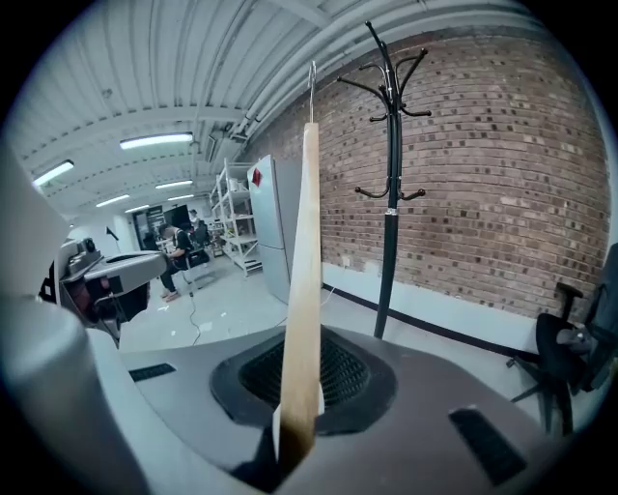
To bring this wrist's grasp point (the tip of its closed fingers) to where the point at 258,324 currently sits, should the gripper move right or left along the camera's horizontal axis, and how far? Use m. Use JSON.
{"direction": "left", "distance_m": 0.505}

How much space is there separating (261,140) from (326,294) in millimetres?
2781

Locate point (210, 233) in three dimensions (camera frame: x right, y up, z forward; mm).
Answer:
(-3352, 618, 4385)

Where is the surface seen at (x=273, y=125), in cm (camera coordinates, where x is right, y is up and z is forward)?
(-56.5, 197.7, 182.8)

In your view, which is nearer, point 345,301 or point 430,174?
point 430,174

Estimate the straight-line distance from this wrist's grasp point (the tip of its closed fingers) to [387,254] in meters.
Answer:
0.523

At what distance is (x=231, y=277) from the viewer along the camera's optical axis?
7.929 feet

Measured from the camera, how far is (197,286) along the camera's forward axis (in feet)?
6.968

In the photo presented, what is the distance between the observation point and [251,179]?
137.9 cm

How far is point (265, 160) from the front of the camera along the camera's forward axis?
3.739ft

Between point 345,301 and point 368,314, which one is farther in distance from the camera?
point 345,301

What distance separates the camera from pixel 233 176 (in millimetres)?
2336

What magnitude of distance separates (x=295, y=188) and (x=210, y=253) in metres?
4.042

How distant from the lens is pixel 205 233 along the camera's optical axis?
237.4 cm

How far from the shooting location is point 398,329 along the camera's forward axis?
3.546 ft

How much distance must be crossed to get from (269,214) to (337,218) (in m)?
0.690

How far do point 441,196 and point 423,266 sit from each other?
21.11 inches

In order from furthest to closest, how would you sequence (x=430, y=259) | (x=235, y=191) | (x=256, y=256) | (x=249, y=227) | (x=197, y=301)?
(x=249, y=227)
(x=256, y=256)
(x=235, y=191)
(x=197, y=301)
(x=430, y=259)

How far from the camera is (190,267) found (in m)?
1.916

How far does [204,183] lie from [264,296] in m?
5.487

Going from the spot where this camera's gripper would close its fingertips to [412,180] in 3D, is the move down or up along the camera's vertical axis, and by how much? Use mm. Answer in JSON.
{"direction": "up", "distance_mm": 574}

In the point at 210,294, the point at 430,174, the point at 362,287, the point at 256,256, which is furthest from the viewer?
the point at 256,256

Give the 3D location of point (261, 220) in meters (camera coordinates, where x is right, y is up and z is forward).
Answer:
(-0.508, 0.321, 1.463)

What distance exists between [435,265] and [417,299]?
1.108ft

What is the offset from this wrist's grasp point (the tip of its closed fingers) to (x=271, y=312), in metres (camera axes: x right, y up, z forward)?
(-0.406, -0.609, 1.383)

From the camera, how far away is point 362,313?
4.471 feet

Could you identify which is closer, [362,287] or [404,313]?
[404,313]
